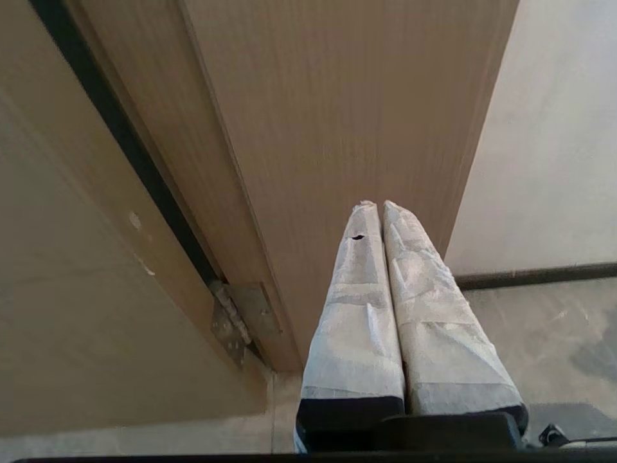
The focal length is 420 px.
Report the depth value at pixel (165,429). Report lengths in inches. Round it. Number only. 28
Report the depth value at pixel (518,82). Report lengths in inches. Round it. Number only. 18
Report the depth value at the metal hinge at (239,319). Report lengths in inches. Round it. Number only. 22
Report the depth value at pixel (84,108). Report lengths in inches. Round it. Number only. 11
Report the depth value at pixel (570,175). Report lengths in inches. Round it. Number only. 23
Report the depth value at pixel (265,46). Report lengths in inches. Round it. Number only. 10
